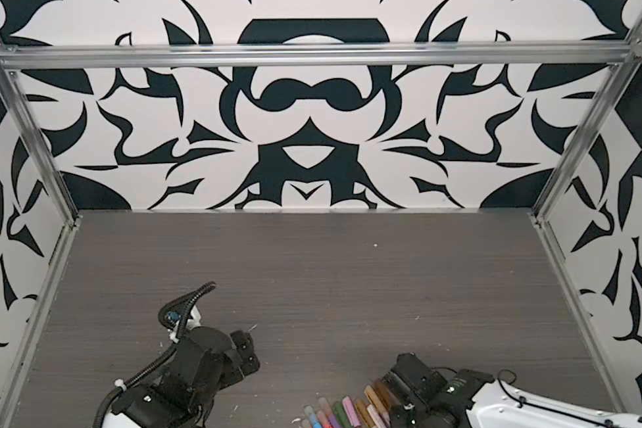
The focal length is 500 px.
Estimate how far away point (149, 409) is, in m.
0.585
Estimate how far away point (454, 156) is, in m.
1.154
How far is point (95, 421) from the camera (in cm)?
54.2
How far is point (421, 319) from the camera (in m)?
1.038
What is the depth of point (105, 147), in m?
1.138
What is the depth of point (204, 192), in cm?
123.3
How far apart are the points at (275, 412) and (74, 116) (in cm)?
74.9
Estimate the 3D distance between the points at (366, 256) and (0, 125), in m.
0.821
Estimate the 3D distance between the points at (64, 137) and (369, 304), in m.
0.769
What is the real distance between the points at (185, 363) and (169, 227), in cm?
67.4
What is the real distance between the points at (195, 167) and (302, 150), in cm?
25.9
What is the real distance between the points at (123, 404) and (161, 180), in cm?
72.4
